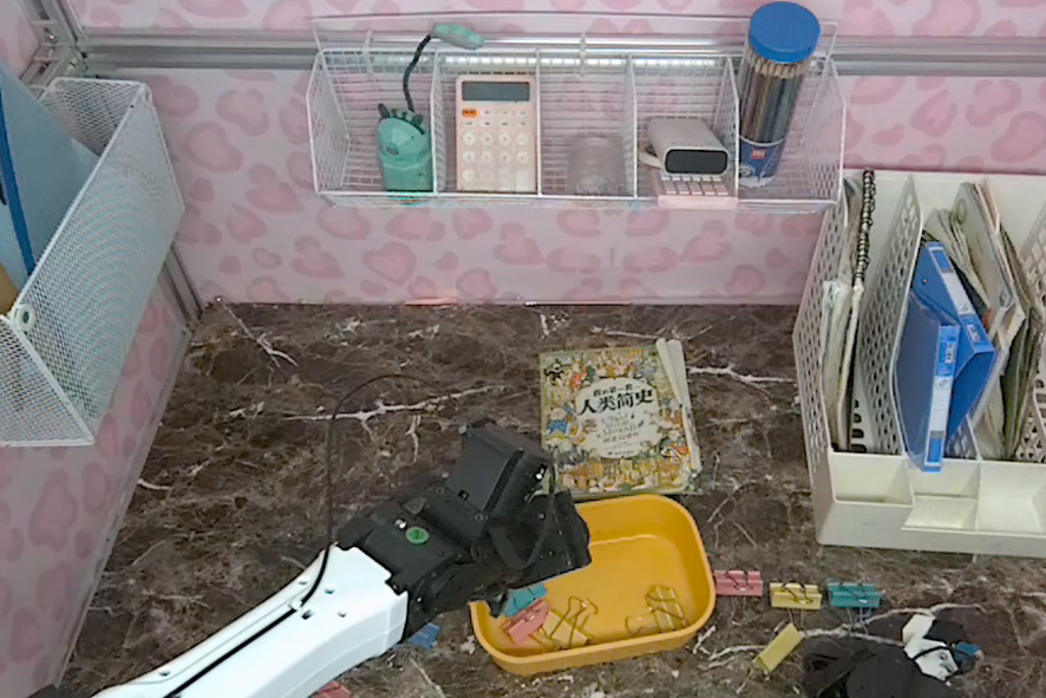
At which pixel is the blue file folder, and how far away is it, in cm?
(946, 352), 88.2 cm
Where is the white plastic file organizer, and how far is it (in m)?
(963, 334), 0.879 m
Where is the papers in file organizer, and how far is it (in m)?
(978, 237), 0.939 m
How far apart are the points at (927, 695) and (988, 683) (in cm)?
32.9
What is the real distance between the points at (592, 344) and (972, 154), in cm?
53.2
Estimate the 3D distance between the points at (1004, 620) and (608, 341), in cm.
57.1
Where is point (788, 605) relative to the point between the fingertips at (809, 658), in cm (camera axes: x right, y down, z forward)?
-0.2, -3.2, 7.5
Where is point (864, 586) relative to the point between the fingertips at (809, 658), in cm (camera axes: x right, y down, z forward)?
8.8, -4.6, 10.2
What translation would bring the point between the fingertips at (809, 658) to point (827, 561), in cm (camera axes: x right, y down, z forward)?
5.4, -6.7, 12.7
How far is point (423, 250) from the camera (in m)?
1.204
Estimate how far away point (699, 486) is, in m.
1.031
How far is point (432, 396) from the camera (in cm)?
113.2
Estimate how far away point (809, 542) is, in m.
0.998
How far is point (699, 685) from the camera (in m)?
0.894
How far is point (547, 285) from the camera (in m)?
1.247
